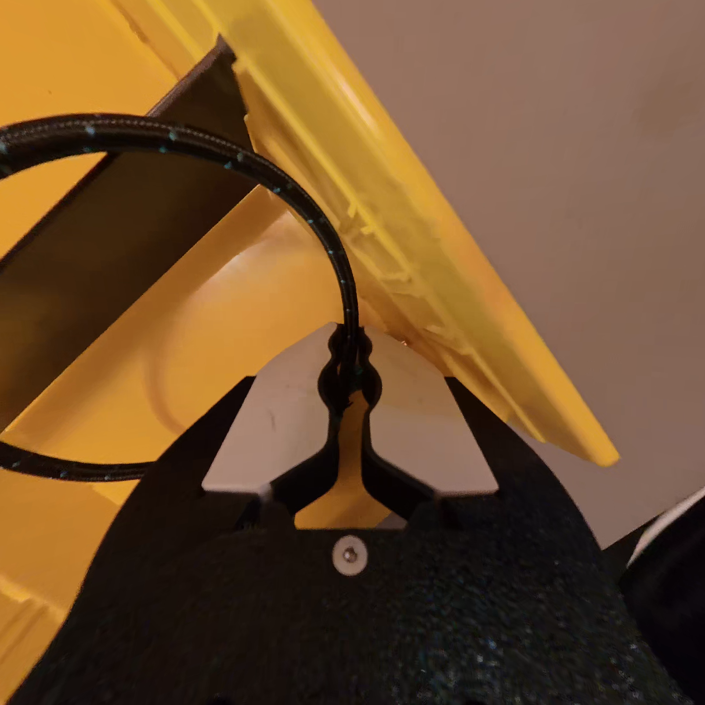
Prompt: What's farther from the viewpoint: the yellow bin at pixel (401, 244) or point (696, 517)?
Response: point (696, 517)

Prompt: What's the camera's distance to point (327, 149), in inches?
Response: roughly 2.7 in

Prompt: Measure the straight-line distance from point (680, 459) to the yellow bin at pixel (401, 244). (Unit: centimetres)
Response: roughly 28.6 cm

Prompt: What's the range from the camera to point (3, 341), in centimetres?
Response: roughly 9.4 cm

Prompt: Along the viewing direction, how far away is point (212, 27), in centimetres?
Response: roughly 6.8 cm

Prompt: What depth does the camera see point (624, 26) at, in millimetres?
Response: roughly 144 mm

